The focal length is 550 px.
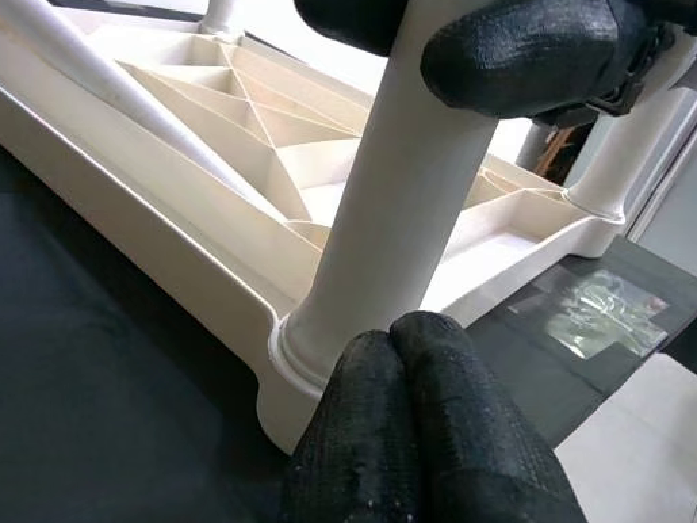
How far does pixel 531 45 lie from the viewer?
0.114 m

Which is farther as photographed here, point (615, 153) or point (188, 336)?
point (615, 153)

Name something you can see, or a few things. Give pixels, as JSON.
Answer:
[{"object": "clear plastic bag", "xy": [590, 313]}]

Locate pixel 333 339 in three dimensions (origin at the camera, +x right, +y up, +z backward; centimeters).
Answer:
(-0.5, -2.5, -17.8)

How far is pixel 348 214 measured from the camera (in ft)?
0.548

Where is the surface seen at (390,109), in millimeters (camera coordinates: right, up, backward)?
(11, 40, -148)

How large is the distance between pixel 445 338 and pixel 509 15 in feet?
0.235

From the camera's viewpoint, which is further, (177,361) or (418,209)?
(177,361)

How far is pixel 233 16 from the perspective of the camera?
21.02 inches

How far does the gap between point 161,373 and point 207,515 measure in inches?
2.42

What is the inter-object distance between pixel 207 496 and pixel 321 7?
147mm

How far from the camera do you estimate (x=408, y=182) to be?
15.2 centimetres

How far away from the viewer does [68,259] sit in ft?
0.818

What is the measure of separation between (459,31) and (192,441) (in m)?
0.152

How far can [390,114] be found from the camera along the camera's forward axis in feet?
0.486

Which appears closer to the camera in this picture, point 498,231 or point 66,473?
point 66,473

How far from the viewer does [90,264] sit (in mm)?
250

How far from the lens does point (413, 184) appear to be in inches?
5.99
